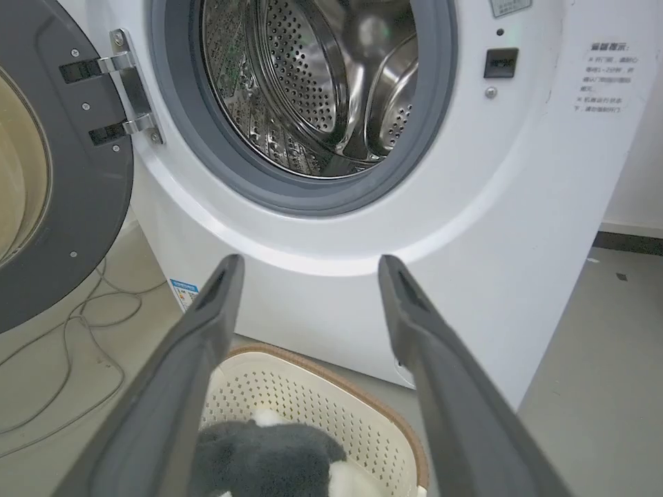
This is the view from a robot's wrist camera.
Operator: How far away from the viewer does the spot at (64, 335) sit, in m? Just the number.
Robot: 0.726
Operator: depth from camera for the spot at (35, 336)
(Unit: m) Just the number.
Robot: 0.730
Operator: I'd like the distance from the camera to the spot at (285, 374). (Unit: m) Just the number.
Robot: 0.472
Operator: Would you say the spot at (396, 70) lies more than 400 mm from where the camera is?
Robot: yes
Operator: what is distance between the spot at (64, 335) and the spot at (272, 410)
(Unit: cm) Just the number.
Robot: 57.2
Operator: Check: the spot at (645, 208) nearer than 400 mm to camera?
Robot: no
